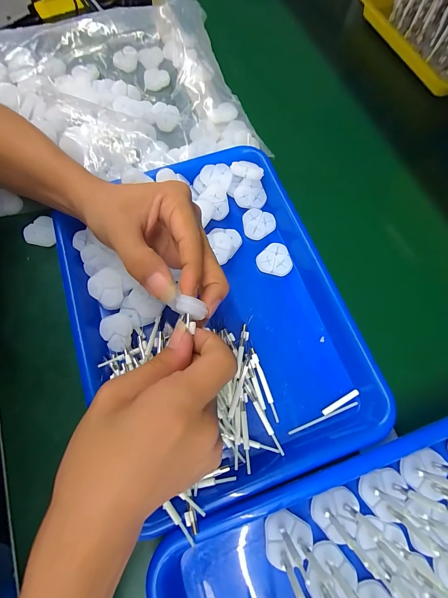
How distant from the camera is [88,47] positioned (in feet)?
1.140

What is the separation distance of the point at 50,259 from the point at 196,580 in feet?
1.072

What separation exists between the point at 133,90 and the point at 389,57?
0.444 meters

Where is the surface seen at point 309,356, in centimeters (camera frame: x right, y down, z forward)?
(8.5, 5.7, 27.5)

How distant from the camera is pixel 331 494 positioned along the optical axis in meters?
0.226

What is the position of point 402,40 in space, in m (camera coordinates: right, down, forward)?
(0.270, -0.391, 0.420)

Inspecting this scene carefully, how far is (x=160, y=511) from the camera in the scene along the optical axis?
8.37 inches

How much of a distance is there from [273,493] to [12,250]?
1.177 ft

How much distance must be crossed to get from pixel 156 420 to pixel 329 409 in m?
0.184

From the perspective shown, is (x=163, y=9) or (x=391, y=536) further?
(x=163, y=9)

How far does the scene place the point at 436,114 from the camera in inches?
18.01

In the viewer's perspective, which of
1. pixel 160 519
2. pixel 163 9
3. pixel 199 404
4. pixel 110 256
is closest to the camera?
pixel 199 404

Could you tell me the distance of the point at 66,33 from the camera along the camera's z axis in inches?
13.08

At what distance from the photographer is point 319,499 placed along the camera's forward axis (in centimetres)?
22.6

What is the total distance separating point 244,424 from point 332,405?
8.5 cm

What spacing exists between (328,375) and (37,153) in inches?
13.05

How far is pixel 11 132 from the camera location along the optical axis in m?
0.253

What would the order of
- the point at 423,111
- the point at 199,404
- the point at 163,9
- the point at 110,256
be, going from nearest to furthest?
the point at 199,404
the point at 110,256
the point at 163,9
the point at 423,111

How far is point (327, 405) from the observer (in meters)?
0.257

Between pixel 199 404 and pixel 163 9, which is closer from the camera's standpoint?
pixel 199 404

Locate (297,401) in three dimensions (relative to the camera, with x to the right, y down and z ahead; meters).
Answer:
(0.069, 0.095, 0.259)

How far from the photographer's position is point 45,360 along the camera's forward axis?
11.02 inches

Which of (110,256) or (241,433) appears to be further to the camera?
(110,256)
